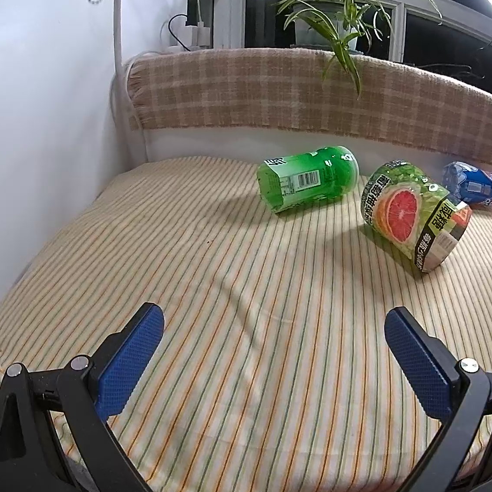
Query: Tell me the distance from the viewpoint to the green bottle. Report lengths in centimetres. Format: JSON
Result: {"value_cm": 30.7}
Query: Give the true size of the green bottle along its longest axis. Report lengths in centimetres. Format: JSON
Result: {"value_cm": 12.7}
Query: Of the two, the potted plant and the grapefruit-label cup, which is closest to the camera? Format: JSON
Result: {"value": "grapefruit-label cup"}
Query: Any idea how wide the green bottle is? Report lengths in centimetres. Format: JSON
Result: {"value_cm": 5.7}
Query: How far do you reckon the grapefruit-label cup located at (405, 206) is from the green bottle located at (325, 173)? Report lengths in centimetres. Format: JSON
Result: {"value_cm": 11.1}
